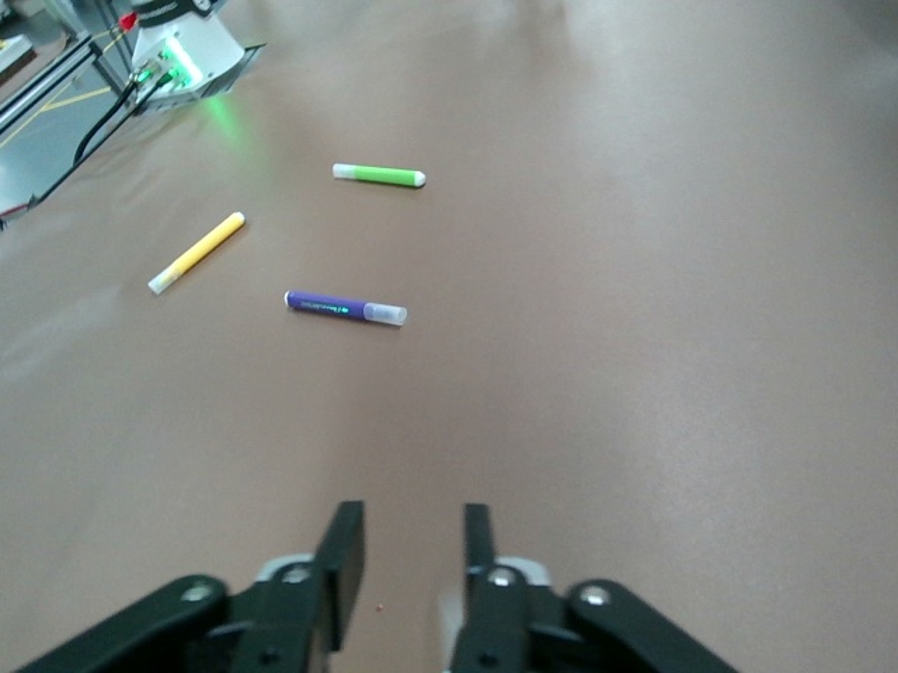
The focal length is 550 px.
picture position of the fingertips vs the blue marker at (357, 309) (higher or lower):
lower
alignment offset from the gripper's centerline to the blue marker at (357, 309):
left 69 millimetres, up 49 millimetres
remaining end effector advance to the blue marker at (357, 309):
319 millimetres
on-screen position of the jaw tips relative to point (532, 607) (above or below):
above
